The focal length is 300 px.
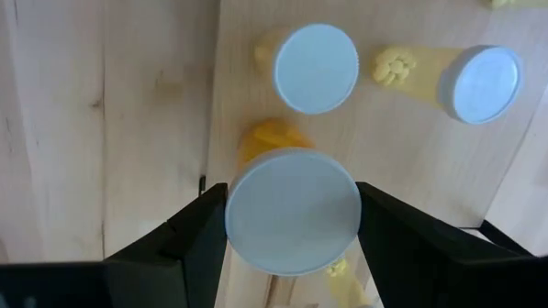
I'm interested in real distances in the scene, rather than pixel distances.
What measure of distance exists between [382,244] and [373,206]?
11mm

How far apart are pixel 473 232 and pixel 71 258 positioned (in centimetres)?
28.9

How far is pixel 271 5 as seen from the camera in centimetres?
13.4

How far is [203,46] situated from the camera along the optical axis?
0.176m

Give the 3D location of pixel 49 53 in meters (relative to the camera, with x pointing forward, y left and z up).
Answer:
(0.162, 0.126, 0.056)

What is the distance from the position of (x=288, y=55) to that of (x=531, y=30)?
162 millimetres

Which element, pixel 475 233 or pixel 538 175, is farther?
pixel 538 175

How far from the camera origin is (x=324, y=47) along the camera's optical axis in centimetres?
8.6

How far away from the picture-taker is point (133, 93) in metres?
0.179

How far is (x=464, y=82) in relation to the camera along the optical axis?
9.8 cm

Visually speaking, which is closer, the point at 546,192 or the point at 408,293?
the point at 408,293

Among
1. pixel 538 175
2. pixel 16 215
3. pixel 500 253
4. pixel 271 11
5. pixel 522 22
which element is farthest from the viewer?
pixel 538 175

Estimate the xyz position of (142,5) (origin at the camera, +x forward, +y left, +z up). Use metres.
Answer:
(0.162, 0.073, 0.082)

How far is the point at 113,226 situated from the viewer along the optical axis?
21.0cm

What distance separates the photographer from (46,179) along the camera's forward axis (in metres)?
0.188

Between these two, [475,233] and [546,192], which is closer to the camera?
[475,233]

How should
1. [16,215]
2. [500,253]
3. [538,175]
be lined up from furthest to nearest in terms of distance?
[538,175]
[16,215]
[500,253]

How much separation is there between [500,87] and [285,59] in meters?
0.076

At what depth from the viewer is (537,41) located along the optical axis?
0.545ft

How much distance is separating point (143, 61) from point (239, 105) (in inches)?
2.77

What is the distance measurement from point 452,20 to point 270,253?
14.7cm

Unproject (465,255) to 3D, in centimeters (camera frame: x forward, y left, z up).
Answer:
(6.2, -3.9, -2.1)

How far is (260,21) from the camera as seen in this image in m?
0.136
